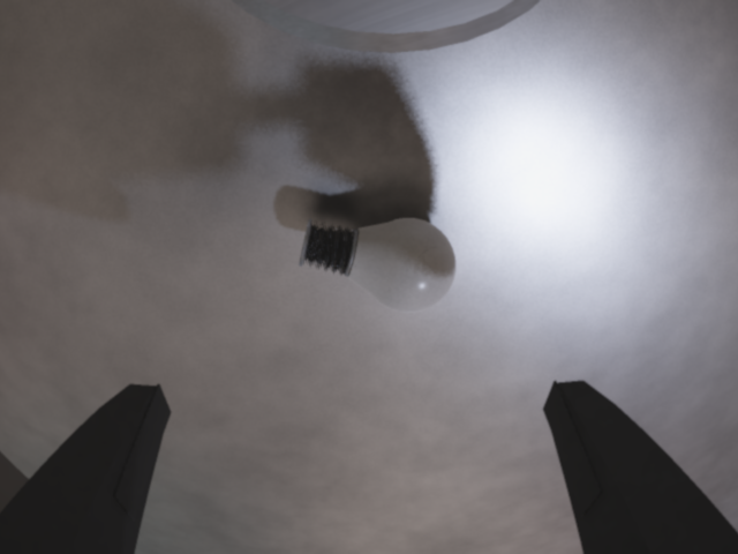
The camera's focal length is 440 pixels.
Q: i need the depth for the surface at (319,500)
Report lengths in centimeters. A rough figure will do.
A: Maybe 23 cm.
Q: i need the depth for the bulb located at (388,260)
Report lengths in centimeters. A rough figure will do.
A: Maybe 11 cm.
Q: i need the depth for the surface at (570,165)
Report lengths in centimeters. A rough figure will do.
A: Maybe 12 cm.
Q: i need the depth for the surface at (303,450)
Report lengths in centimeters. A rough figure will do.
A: Maybe 20 cm.
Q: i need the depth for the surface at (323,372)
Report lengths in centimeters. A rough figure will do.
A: Maybe 17 cm.
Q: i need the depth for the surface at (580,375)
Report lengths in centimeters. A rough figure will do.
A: Maybe 17 cm.
